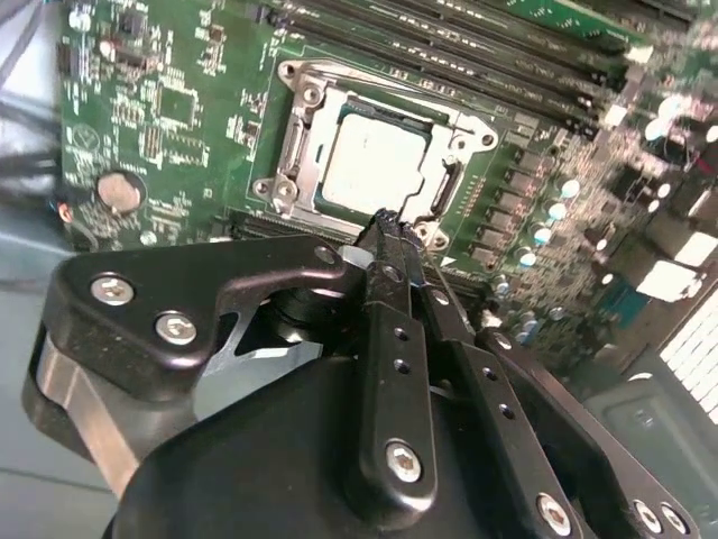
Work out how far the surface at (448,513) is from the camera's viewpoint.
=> roughly 6.5 cm
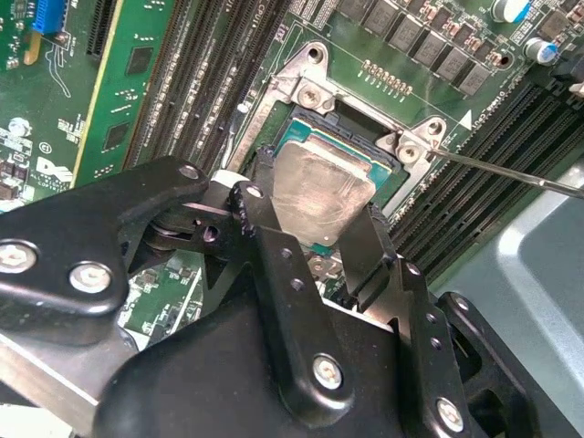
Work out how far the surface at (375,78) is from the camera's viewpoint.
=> roughly 13.5 cm
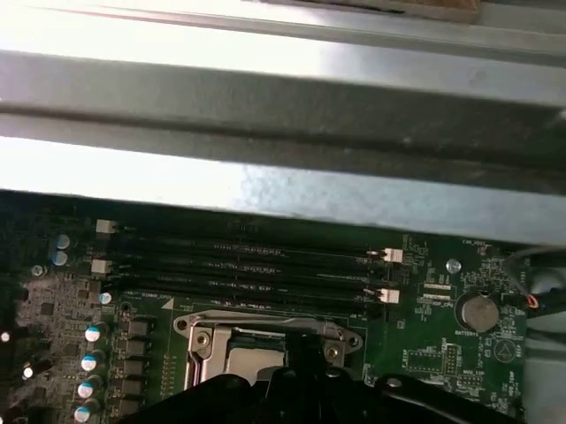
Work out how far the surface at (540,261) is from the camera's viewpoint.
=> roughly 21.0 cm
